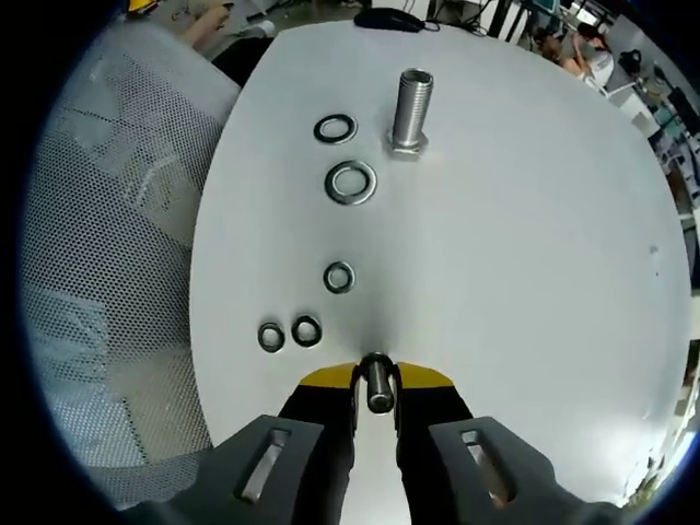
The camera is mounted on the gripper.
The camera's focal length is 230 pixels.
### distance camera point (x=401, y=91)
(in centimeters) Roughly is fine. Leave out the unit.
11

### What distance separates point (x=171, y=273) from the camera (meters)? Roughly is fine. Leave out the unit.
0.16

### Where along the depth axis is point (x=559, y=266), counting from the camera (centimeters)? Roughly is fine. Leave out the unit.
14

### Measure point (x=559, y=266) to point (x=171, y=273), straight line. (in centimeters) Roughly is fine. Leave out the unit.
34

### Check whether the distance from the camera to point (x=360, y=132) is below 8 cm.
No

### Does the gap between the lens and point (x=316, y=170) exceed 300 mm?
No

